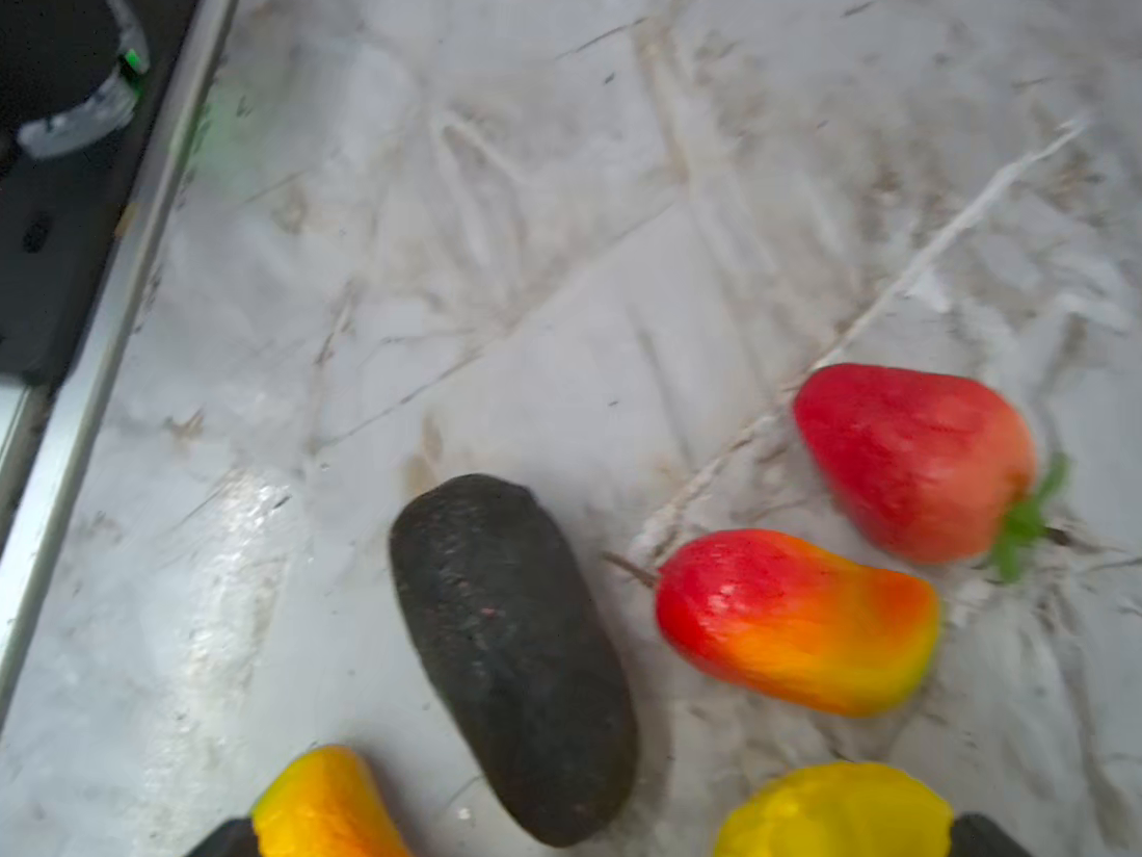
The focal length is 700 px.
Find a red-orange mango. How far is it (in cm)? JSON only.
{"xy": [795, 619], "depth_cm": 19.1}
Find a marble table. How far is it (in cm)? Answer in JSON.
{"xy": [1138, 213], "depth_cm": 30.5}
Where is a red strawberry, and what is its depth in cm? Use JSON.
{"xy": [914, 463], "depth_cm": 20.5}
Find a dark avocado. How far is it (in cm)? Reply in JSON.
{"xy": [509, 650], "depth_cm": 17.0}
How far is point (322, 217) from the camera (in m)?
0.24
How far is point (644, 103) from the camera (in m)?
0.28
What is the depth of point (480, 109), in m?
0.27
